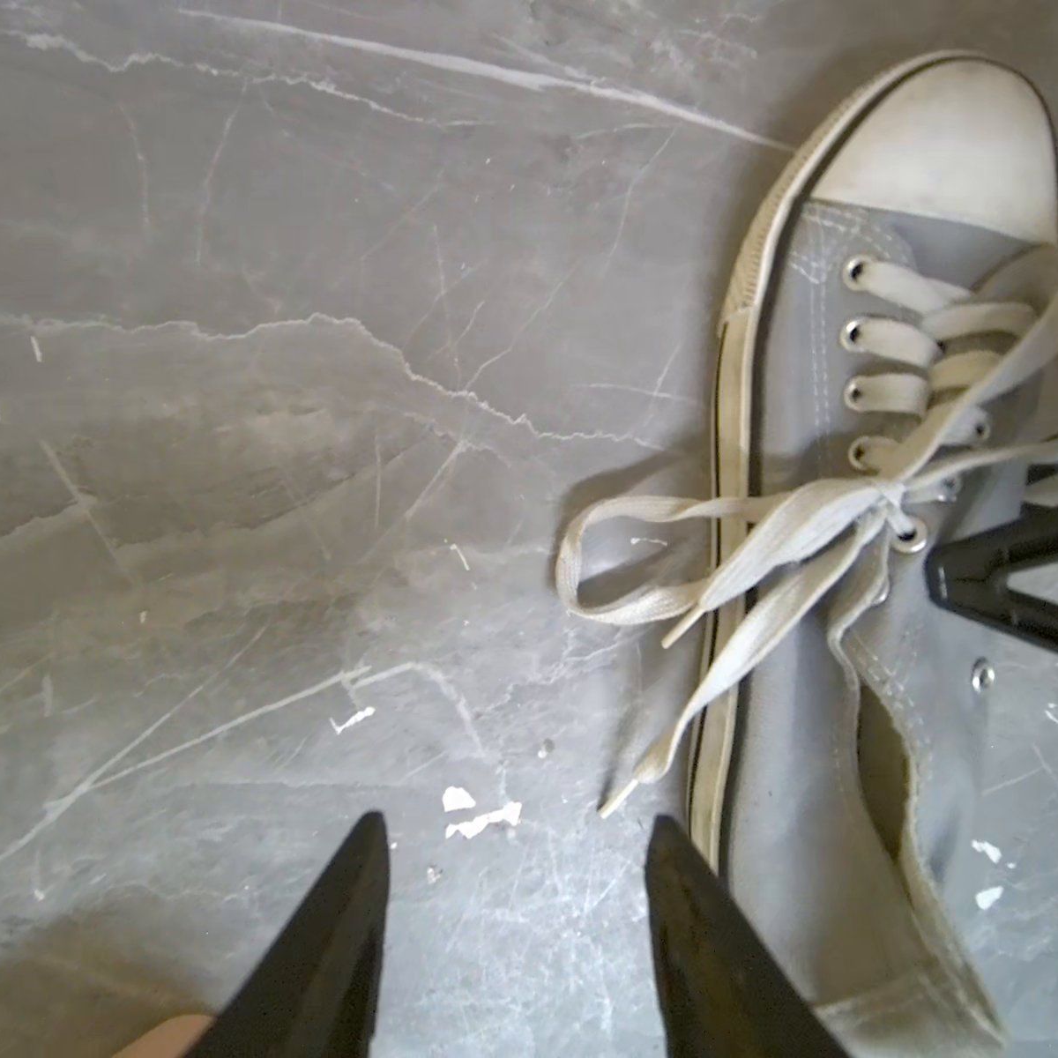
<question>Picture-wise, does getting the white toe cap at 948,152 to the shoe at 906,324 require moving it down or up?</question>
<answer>Down</answer>
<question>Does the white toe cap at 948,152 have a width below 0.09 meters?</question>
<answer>Yes</answer>
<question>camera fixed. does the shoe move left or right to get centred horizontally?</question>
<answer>Left</answer>
